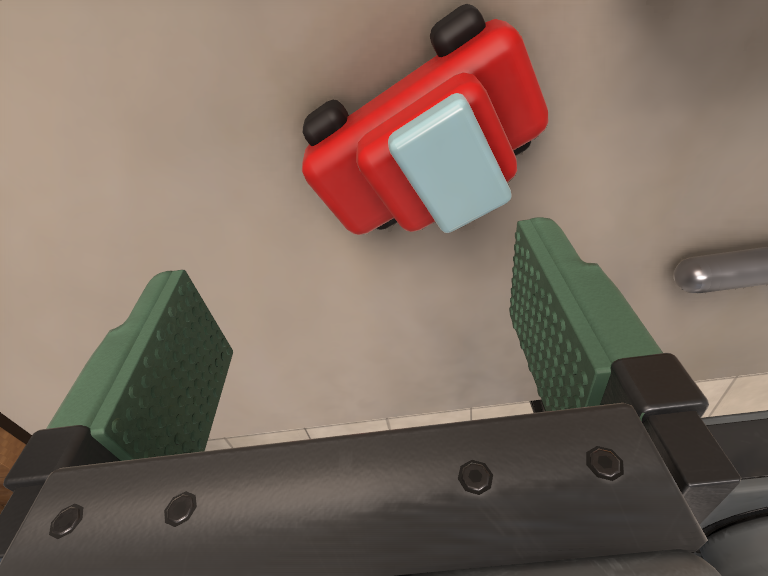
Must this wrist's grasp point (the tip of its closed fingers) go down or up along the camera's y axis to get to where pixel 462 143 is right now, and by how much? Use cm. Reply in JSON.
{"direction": "up", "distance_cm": 5.8}

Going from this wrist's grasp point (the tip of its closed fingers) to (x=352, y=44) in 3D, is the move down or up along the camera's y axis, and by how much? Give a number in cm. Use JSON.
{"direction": "up", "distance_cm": 12.0}

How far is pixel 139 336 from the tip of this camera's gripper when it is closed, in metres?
0.060

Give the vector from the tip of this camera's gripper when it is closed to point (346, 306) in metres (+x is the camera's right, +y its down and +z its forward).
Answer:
(-0.021, 0.013, 0.190)

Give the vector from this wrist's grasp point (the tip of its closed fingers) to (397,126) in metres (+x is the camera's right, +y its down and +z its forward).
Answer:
(0.014, -0.069, 0.045)

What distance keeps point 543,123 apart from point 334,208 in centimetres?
11.1

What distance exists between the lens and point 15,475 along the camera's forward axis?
0.076 m

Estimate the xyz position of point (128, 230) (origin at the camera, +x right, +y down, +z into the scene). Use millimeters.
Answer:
(-163, -37, 268)

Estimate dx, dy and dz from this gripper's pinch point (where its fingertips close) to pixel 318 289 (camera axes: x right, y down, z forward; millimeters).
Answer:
(-40, 0, 177)

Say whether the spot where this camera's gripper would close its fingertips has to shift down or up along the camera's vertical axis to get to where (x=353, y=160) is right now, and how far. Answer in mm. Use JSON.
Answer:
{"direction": "up", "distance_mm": 64}

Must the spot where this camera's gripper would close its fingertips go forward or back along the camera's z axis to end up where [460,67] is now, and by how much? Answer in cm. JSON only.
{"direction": "forward", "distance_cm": 5.1}

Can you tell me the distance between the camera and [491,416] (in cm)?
202.7

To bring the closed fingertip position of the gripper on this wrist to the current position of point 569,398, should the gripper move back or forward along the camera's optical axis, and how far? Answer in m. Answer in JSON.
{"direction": "back", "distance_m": 0.038}

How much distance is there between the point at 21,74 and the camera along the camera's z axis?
0.678ft

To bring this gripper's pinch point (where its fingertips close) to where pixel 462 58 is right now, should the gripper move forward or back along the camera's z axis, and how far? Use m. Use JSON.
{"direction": "forward", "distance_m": 0.050}

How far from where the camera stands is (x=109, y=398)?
0.089m

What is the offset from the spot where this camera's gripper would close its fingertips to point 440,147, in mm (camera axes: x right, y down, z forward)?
(30, -57, 34)

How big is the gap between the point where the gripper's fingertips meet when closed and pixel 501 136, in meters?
0.098

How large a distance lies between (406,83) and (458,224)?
7.2 cm

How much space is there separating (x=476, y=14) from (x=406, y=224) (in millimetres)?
95
